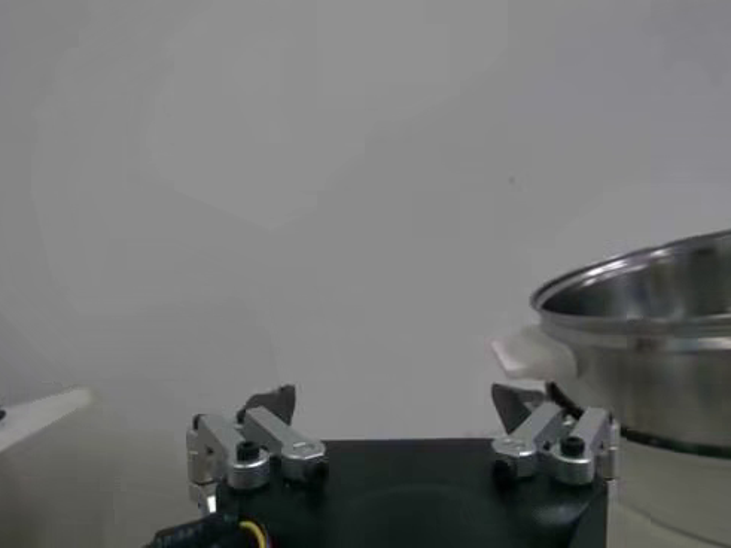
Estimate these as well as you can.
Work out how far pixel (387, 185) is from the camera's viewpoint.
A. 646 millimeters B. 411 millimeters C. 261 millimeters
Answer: A. 646 millimeters
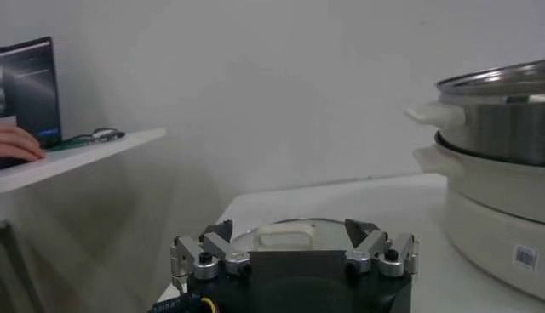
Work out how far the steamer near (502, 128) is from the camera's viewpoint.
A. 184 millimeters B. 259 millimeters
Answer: B. 259 millimeters
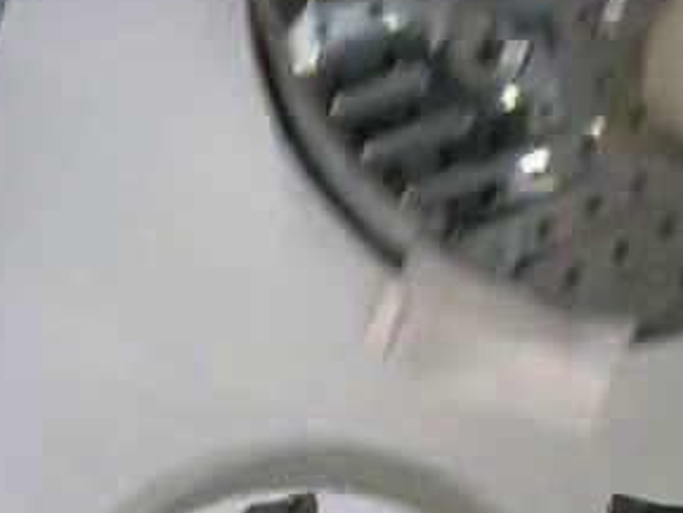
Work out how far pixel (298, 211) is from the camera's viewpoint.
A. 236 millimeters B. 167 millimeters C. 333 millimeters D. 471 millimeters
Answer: D. 471 millimeters
